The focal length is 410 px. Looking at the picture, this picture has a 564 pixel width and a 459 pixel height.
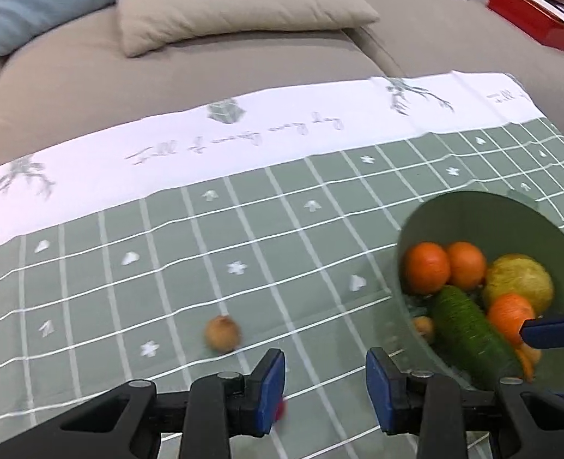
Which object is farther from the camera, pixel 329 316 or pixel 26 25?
pixel 26 25

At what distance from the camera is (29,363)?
28.9 centimetres

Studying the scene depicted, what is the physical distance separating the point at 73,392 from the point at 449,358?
29.3 centimetres

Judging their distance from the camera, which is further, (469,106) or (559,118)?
(559,118)

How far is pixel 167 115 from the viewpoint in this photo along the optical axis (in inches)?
20.08

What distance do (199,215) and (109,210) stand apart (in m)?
0.100

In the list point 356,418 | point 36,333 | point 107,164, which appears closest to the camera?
point 356,418

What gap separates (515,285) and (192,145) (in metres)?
0.375

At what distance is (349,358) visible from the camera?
309 mm

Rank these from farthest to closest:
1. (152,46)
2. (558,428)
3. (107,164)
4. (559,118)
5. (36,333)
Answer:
(559,118)
(152,46)
(107,164)
(36,333)
(558,428)

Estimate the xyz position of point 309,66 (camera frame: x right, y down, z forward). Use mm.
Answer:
(39, -255, 601)

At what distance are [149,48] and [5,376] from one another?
0.519m

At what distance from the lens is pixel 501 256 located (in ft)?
1.119

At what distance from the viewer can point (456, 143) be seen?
49.8 centimetres

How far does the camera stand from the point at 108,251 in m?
0.366

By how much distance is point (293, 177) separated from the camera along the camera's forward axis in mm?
439

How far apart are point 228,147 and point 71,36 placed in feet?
1.676

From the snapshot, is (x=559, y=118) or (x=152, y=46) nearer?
(x=152, y=46)

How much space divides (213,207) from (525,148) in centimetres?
44.4

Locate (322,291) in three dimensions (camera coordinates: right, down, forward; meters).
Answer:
(0.035, 0.054, 0.347)

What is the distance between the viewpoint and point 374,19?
2.154 ft

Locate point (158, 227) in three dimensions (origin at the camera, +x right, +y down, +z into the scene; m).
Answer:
(-0.122, -0.003, 0.387)

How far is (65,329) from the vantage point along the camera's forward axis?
0.313 meters
